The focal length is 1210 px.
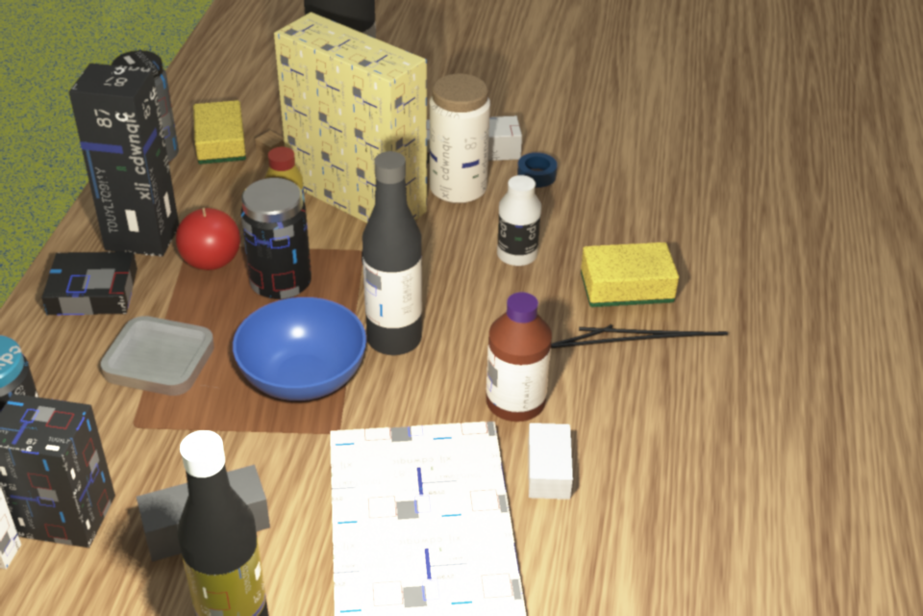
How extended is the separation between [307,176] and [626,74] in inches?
20.48

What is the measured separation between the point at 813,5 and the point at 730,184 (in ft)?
1.722

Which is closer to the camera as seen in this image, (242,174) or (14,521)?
(14,521)

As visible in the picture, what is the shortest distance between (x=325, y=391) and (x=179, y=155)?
50.9 cm

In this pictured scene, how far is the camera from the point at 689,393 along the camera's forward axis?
4.137ft

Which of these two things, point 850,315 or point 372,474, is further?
point 850,315

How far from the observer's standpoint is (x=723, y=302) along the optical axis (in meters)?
1.368

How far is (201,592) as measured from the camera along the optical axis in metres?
0.963

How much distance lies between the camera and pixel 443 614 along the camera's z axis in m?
1.030

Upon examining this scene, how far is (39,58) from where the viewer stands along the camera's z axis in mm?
3000

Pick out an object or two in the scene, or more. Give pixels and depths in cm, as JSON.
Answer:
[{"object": "bottle", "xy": [518, 361], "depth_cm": 117.0}]

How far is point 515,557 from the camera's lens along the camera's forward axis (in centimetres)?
107.7

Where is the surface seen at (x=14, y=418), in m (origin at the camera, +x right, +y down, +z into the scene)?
(-0.386, 0.095, 1.048)

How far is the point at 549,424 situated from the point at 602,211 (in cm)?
39.5

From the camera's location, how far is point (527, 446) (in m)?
1.202

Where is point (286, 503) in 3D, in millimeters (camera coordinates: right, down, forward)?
(-165, 184, 1142)

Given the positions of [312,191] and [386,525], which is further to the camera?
[312,191]

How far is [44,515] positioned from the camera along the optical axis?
1.077 meters
